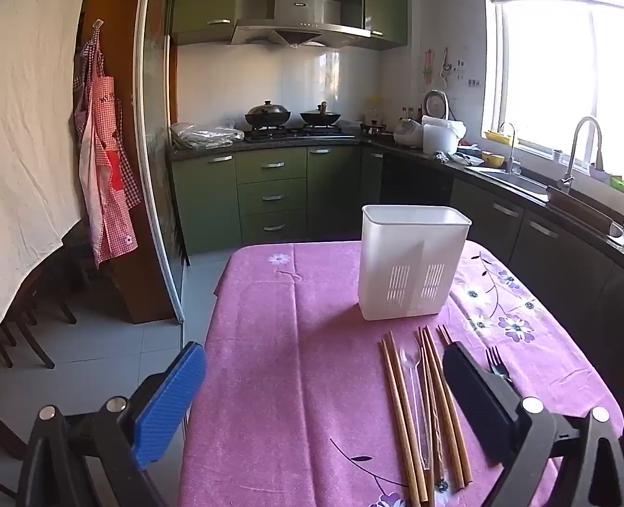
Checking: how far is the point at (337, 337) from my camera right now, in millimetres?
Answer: It's 377 millimetres away.
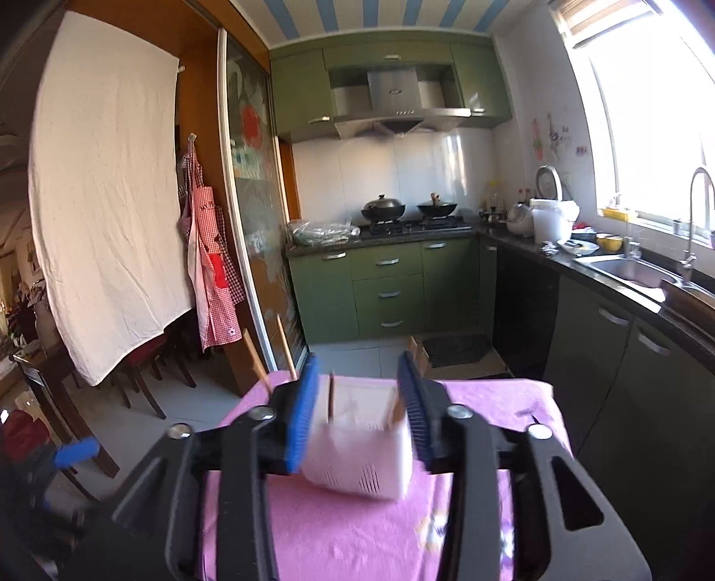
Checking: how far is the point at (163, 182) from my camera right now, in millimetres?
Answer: It's 981 millimetres away.
